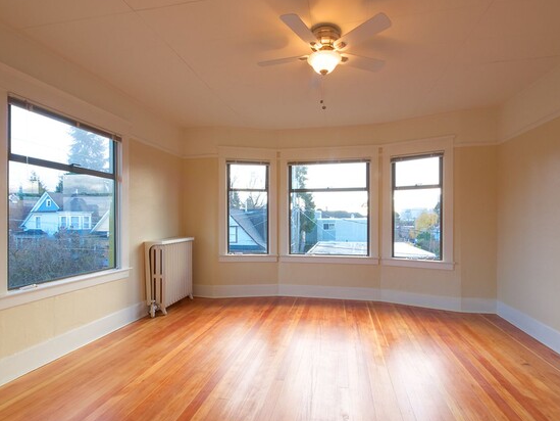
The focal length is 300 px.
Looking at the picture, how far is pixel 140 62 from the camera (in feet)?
9.86

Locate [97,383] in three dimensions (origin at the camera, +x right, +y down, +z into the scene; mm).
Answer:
(-1416, 1354, 2360)

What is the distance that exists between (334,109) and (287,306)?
2.82 metres

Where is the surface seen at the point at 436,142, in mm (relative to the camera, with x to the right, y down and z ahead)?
(2183, -937, 4086)

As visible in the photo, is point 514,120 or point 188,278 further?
point 188,278

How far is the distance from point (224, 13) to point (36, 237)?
246cm

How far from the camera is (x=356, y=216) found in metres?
4.71

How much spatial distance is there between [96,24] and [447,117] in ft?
13.2

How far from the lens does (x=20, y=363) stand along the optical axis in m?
2.51

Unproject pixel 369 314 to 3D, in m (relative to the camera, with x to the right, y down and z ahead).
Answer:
(1.21, 1.40, 3.89)

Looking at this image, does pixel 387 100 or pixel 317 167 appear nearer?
pixel 387 100

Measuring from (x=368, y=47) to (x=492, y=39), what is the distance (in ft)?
3.27

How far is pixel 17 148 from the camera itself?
2.63 metres

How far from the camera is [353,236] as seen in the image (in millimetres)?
4716

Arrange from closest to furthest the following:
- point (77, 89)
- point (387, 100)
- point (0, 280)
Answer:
point (0, 280)
point (77, 89)
point (387, 100)

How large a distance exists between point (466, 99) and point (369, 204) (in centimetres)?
184

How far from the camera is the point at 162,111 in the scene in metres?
4.30

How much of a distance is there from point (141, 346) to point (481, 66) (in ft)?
14.3

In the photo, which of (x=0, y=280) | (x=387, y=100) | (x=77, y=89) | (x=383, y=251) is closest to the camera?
(x=0, y=280)

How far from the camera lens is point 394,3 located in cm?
209

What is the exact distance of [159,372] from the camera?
250 centimetres

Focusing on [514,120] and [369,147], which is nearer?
[514,120]

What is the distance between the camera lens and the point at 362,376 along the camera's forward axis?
7.69 ft
